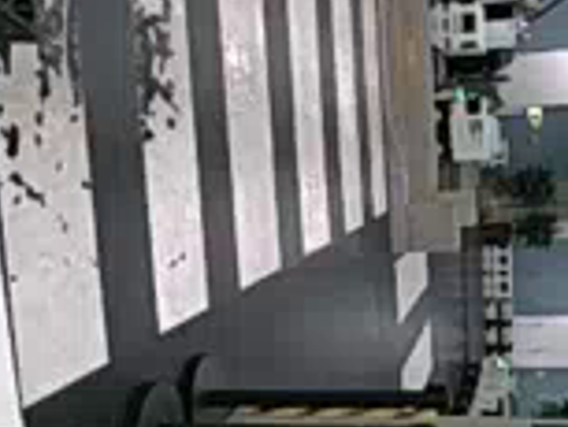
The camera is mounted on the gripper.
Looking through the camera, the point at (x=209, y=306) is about 3.00 metres away.
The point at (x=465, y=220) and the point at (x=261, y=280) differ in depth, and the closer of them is the point at (x=261, y=280).
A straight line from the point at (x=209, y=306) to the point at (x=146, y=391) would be 0.56 metres long.
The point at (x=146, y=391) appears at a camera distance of 2.50 metres.
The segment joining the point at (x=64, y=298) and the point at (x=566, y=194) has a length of 12.49 metres.
